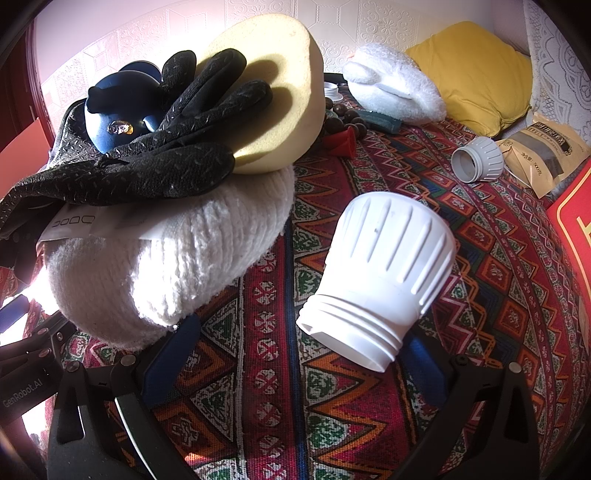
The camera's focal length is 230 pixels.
Query: From this vantage point, how far off is the white ribbed plastic fitting at pixel [383, 273]? In inches, please. Tell me briefly.
Result: Around 3.2 in.
Query: Hey, which is nearer the camera, the smaller white fitting at pixel [475, 159] or the black glove at pixel [166, 148]? Answer in a sentence.
Result: The black glove is closer to the camera.
Query: Which of the yellow sponge at pixel [280, 92] and the white yarn skein at pixel [166, 258] is at the front, depth-wise? Answer in a sentence.
Result: The white yarn skein is nearer the lens.
Query: please estimate depth for point [420, 308]
In inches, please. Tell me briefly.
Result: Somewhere near 3.2 in.
Query: Tell me how far it is between the white yarn skein at pixel [166, 258] and the yellow sponge at pixel [280, 92]. In inches, please. Tell me briefly.
Result: Approximately 3.1 in.
Query: Find the distance between point [134, 104] and the camera. In inches, please. Tell me briefly.
Result: 3.2 in, roughly.
Query: Which is at less depth: point [346, 404] or point [374, 78]? Tell me briefly.
Result: Point [346, 404].
Query: Please estimate how far the smaller white fitting at pixel [475, 159] lies from the white ribbed plastic fitting at pixel [383, 273]. In inches, please. Tell me briefly.
Result: Around 8.9 in, point to point.
